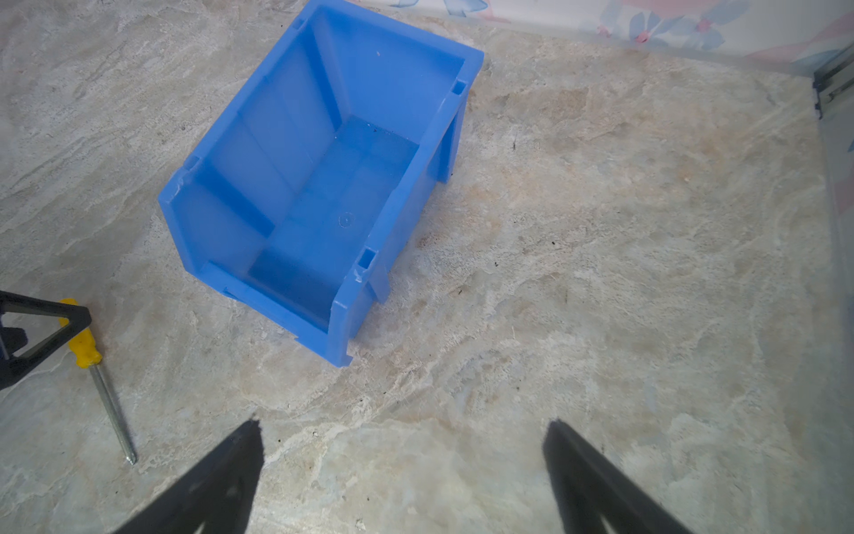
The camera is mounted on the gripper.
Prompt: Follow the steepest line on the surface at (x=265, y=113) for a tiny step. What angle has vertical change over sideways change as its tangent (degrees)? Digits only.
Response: 89

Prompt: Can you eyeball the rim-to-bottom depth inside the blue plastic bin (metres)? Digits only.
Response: 0.11

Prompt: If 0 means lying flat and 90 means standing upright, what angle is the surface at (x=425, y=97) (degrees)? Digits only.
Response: 86

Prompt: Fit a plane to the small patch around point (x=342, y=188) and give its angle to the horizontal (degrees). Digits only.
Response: 1

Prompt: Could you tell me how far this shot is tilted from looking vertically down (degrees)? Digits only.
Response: 17

